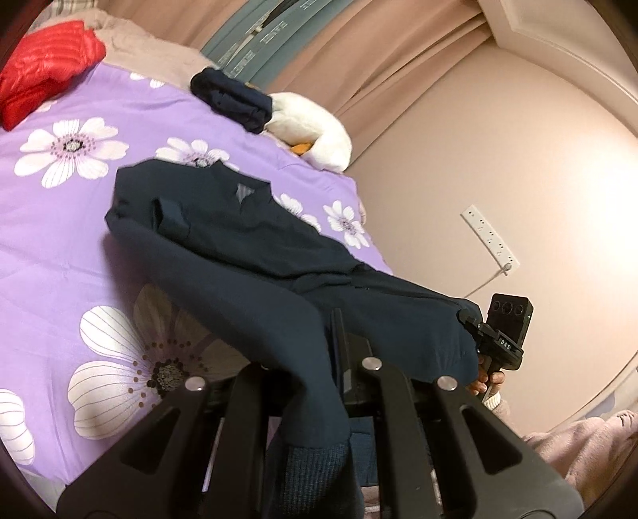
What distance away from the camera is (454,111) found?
1287 millimetres

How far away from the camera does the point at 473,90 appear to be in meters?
1.187

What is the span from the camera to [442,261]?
117.4 centimetres

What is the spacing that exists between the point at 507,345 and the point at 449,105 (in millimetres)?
1750

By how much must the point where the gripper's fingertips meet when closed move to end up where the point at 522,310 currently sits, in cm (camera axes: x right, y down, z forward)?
(28.3, 4.3, 11.5)

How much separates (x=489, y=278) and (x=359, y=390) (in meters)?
1.204

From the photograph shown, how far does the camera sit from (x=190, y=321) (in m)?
0.270

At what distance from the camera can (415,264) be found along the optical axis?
1.283 meters

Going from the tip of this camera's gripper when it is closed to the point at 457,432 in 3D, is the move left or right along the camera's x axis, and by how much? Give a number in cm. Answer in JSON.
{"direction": "right", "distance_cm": 3.7}

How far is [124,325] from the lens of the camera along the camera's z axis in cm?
19.9

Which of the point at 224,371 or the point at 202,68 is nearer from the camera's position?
the point at 224,371

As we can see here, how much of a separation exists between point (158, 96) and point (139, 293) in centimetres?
59.8

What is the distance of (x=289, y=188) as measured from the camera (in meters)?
0.803

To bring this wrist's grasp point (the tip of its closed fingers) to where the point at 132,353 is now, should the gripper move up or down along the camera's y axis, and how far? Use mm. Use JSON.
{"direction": "down", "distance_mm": 74}

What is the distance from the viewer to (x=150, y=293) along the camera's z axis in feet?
0.819

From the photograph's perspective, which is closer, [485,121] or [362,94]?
[485,121]

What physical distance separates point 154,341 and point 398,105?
1.927 m

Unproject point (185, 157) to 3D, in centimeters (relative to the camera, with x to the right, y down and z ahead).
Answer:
(-32.5, -23.5, 49.8)

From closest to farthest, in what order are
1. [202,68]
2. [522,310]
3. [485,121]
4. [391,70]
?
[522,310]
[202,68]
[485,121]
[391,70]

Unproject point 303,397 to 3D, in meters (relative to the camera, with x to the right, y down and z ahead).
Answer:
(-0.005, 0.046, 0.069)

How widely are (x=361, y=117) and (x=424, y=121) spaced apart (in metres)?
0.465

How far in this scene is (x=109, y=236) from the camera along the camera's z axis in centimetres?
24.1

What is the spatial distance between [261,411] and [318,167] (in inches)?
39.31

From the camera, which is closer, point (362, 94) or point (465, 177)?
point (465, 177)

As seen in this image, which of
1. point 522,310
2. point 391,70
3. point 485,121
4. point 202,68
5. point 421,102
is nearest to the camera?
point 522,310

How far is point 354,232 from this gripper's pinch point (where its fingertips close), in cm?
84.5

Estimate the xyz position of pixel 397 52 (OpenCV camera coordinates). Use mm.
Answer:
(515, -1326, 1145)
